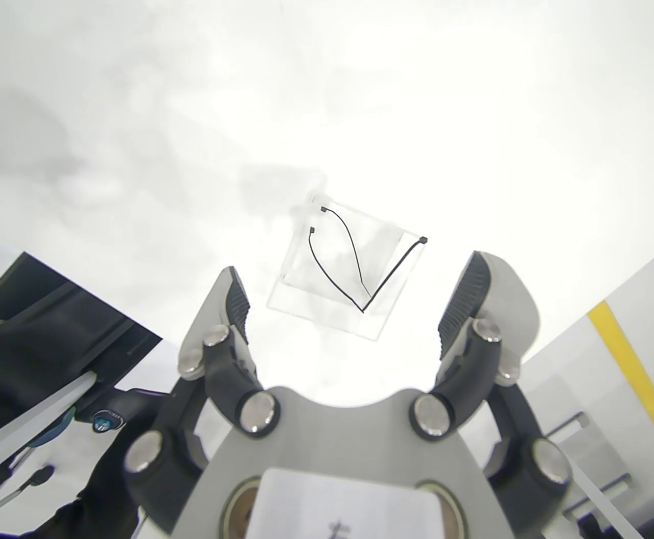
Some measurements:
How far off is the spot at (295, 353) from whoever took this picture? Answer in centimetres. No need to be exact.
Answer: I'd say 23 centimetres.
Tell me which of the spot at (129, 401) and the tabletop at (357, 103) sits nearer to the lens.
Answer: That's the tabletop at (357, 103).
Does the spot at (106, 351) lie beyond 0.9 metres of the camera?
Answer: No
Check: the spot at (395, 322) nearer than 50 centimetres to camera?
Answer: Yes
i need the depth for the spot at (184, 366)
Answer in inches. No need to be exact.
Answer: It's 3 inches away.
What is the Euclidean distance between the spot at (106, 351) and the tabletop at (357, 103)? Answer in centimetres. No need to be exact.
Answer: About 76 centimetres, straight-line.
